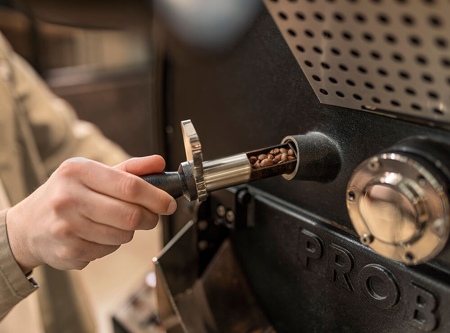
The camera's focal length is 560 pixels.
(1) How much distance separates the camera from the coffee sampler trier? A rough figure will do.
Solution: The camera is 46 centimeters from the coffee sampler trier.
